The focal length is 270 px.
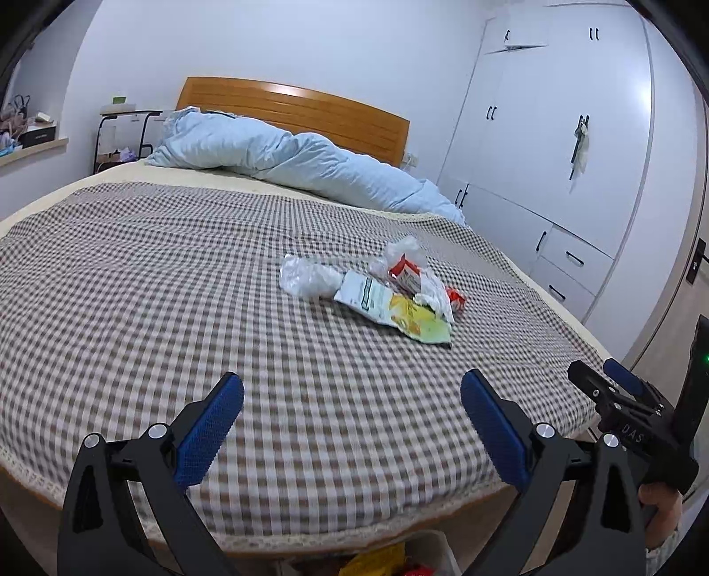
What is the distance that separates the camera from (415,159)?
2.044 m

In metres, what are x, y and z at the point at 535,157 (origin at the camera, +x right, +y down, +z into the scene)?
(1.115, -0.853, 1.207)

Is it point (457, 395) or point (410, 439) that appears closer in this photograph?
point (410, 439)

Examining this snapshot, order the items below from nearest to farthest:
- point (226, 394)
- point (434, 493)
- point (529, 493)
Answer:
point (529, 493) < point (226, 394) < point (434, 493)

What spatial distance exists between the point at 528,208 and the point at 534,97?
0.821m

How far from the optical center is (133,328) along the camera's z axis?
0.189 m

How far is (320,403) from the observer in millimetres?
205

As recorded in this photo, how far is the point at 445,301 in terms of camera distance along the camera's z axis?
39.8 centimetres

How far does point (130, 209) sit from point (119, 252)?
223mm

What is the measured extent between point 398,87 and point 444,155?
2.421 ft

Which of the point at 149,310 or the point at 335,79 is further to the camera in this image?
the point at 335,79

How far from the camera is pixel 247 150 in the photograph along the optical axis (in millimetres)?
923

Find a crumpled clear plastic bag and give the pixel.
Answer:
(308, 279)

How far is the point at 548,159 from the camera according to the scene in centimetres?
111.2

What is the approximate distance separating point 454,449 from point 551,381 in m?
0.264

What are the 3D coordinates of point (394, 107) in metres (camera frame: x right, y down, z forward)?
(0.344, -1.514, 1.760)

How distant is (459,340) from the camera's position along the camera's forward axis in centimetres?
36.5

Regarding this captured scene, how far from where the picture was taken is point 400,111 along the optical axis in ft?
5.883
